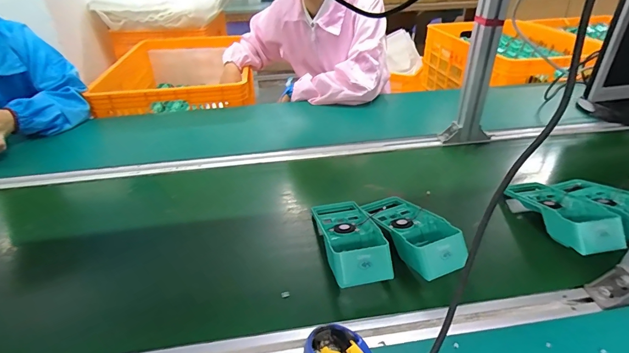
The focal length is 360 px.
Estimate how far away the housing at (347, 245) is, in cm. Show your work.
Edges: (340, 202), (368, 284)
Actual size ≈ 13.1 cm
Size in pixels = √((368 - 340)² + (284 - 202)²) = 87 px
Distance = focal length × actual size / size in pixels = 360 × 13.1 / 87 = 54.2 cm
